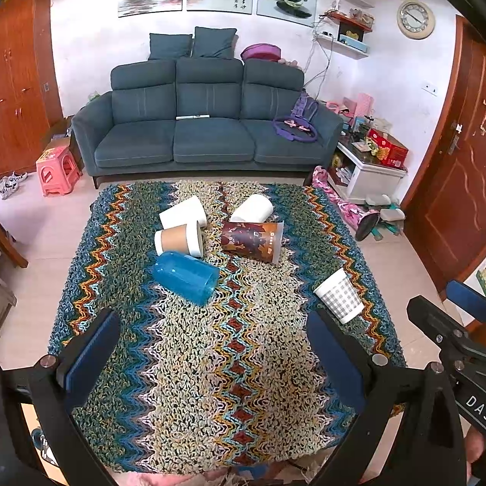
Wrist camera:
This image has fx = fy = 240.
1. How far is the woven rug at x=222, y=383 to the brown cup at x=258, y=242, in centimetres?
roughly 24.8 cm
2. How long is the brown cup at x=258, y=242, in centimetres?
Around 11.2 cm, longest side.
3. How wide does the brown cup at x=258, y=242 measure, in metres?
I'd say 0.064 m.
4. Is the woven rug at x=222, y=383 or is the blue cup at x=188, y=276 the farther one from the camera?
The blue cup.
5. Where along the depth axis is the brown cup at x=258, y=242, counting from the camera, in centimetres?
Close to 41.8 cm.
